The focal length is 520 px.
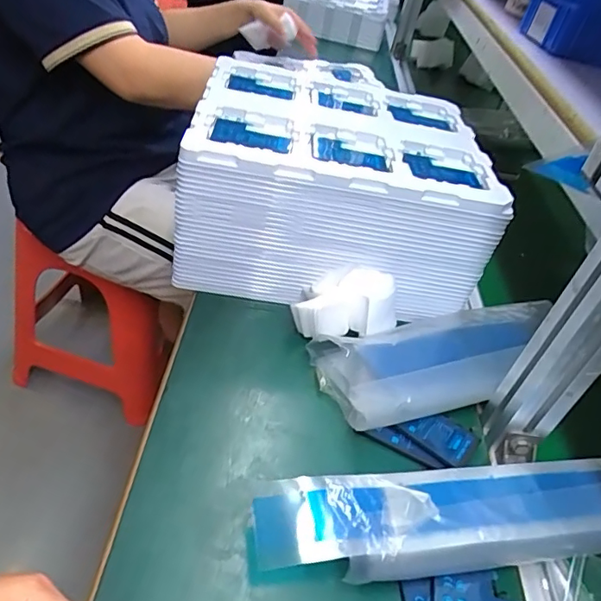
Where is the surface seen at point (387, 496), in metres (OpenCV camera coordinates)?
(0.063, 0.144, 0.378)

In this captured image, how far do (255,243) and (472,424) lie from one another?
26.6cm

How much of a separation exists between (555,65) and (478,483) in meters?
0.614

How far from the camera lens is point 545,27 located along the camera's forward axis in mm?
657

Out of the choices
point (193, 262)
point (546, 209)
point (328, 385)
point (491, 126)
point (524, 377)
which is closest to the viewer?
point (524, 377)

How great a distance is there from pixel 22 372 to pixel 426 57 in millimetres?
1263

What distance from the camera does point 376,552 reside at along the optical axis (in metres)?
0.343

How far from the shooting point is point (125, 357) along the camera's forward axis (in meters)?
1.077

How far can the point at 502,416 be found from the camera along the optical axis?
46.1cm

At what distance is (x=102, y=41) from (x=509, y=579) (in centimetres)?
74.4

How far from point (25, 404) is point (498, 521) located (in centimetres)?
126.2

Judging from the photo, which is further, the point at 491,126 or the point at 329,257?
the point at 491,126

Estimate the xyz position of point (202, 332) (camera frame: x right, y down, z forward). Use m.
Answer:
(-0.096, 0.032, 0.509)

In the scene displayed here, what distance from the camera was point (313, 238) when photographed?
50.5 centimetres

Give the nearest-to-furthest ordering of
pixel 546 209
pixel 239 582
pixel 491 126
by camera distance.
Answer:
pixel 239 582, pixel 546 209, pixel 491 126

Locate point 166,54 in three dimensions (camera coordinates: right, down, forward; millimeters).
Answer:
(-178, -325, 684)

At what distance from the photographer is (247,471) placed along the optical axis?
0.406 m

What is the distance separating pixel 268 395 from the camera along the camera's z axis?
0.472 meters

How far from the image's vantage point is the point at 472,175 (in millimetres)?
526

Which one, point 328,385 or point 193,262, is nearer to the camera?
point 328,385

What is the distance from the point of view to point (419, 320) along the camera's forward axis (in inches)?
22.24

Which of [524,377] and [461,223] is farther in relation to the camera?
[461,223]
